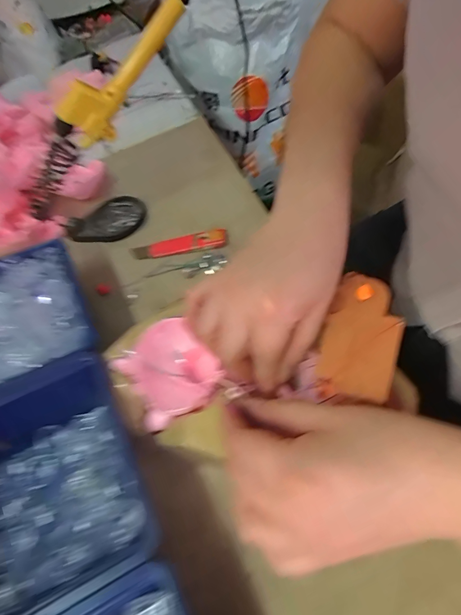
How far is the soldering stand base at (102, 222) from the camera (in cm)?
40.9
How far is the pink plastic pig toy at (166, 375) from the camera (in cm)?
25.9
